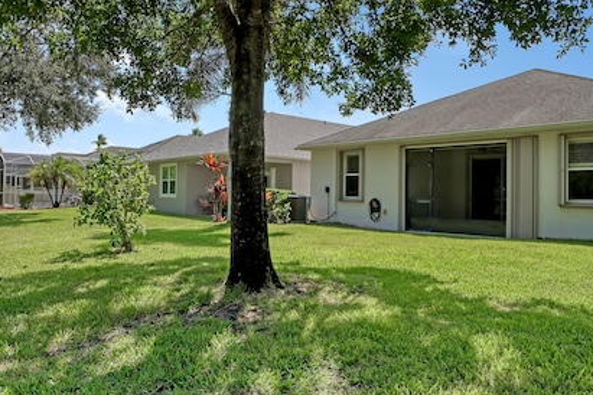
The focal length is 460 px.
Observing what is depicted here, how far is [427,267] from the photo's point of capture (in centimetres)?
719

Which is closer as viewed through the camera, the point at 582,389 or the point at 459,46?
the point at 582,389

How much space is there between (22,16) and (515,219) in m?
11.2

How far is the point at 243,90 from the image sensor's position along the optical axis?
5.19m

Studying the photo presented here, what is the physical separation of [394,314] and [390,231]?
999 centimetres

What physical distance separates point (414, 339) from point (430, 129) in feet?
35.0

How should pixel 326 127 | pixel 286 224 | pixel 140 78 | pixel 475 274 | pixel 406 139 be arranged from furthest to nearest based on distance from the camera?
pixel 326 127 → pixel 286 224 → pixel 406 139 → pixel 140 78 → pixel 475 274

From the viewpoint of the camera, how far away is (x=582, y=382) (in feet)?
9.57

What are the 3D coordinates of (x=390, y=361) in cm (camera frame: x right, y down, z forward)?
(68, 117, 334)

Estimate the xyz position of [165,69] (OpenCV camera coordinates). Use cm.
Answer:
(-227, -226, 831)

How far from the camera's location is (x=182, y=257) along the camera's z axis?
27.3 ft

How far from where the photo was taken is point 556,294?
5.28m

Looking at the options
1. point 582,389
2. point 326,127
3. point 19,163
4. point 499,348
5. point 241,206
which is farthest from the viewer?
point 19,163

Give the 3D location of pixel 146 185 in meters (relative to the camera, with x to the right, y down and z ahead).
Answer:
(-2.78, -0.25, 9.02)

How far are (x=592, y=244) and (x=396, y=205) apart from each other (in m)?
5.98

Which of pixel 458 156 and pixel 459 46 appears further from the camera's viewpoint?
pixel 458 156

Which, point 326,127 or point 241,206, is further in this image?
point 326,127

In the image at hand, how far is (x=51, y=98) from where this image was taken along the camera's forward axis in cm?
1972

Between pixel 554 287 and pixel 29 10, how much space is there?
25.3 feet

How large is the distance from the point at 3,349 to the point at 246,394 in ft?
7.19

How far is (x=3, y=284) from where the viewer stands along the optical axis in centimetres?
642

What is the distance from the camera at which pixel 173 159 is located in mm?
23033

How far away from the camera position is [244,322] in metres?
4.39
